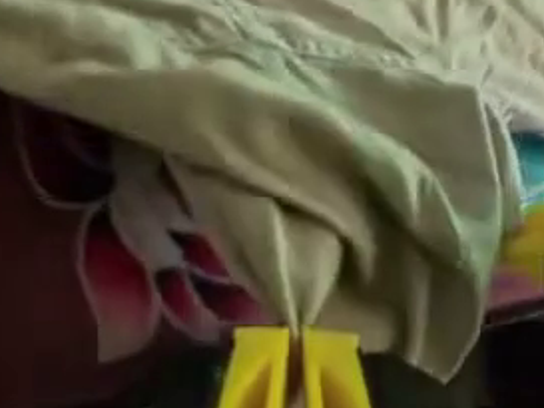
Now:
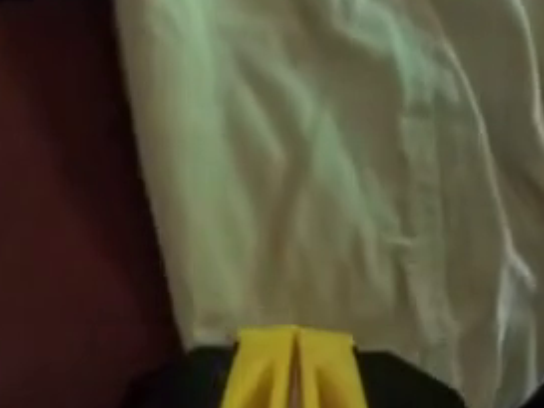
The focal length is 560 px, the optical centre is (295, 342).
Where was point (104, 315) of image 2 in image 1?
out of view
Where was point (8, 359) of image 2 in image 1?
out of view
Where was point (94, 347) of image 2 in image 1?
out of view
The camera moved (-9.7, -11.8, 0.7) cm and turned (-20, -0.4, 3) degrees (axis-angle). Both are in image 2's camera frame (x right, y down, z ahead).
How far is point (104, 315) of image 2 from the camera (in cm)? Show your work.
Same point in image 1: out of view, so can't triangulate
Depth ≈ 15.1 cm
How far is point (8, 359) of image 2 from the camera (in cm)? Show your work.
Same point in image 1: out of view, so can't triangulate
Depth ≈ 14.1 cm
